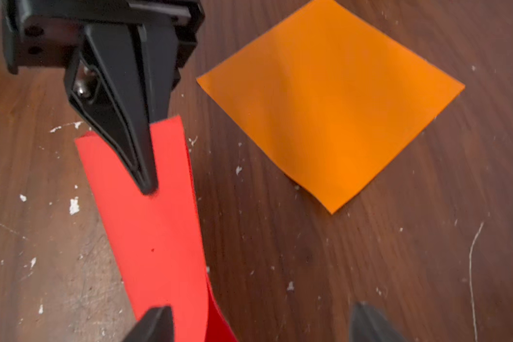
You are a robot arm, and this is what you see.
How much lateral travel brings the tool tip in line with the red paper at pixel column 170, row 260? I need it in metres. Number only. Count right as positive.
-0.037

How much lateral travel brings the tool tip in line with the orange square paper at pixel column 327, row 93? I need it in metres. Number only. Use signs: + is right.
0.079

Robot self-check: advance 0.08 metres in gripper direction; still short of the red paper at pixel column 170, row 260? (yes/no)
no

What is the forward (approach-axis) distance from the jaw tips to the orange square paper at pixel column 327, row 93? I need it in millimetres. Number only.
251

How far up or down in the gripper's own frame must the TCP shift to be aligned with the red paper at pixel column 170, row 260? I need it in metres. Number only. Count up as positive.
-0.029

